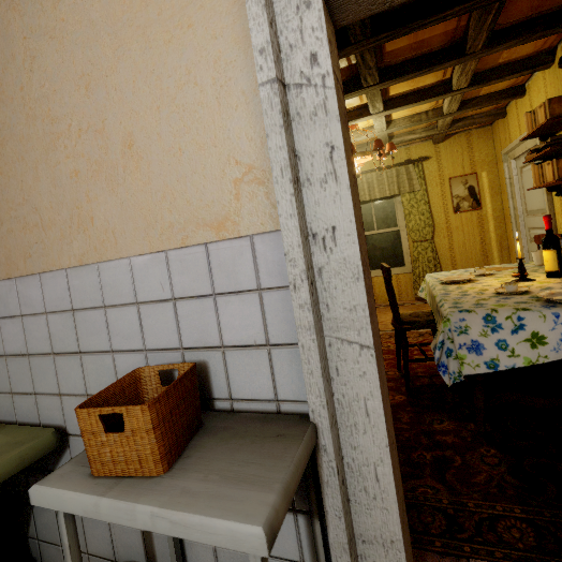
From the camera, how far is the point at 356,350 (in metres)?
1.05

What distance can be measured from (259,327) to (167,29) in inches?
42.0

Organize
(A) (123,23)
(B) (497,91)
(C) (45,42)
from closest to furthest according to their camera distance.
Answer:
(A) (123,23), (C) (45,42), (B) (497,91)

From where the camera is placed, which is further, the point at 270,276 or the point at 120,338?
the point at 120,338

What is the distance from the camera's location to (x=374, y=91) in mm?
3388

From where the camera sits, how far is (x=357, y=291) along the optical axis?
3.35 ft

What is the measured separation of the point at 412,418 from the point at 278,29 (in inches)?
104

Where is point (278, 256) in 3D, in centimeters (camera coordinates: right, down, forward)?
(-1, -8, 109)

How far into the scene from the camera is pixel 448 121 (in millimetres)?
4885

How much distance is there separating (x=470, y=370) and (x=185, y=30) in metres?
2.12

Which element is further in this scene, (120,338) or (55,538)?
(55,538)

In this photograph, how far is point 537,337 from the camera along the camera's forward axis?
1.92 metres

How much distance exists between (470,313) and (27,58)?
2567mm

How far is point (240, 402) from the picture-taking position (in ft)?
3.98

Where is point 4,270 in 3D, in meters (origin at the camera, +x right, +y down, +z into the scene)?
(-1.31, -0.05, 1.55)

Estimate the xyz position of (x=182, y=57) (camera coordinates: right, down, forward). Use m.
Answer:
(-0.33, -0.76, 1.10)

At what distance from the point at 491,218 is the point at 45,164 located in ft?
21.5

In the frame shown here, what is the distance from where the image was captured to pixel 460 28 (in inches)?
107

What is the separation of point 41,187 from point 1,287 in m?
0.56

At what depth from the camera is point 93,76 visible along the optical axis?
1.23 meters

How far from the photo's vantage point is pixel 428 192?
6.28 meters

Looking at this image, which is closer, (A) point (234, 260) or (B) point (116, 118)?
(A) point (234, 260)

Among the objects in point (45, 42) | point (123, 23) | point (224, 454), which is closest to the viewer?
point (224, 454)
